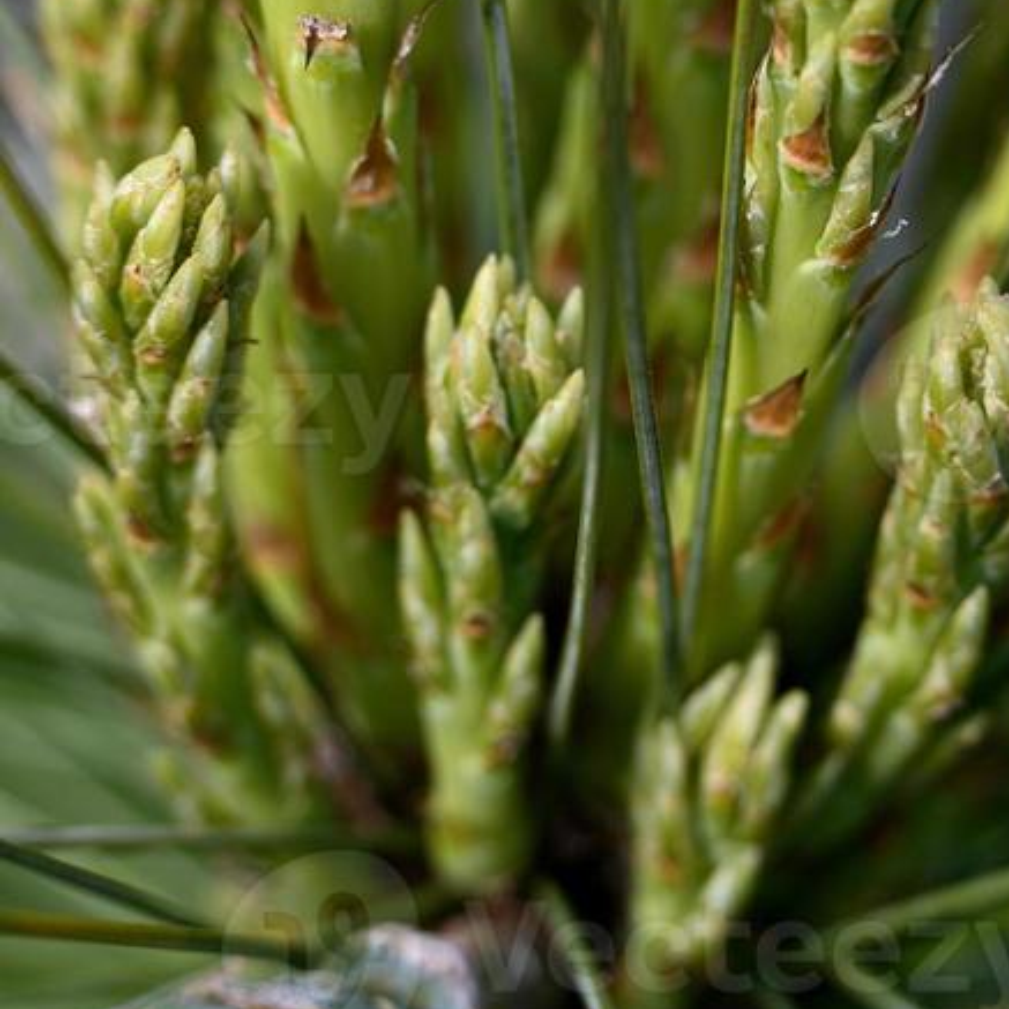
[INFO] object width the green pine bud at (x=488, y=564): 0.008m.
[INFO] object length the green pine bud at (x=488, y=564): 0.038m.
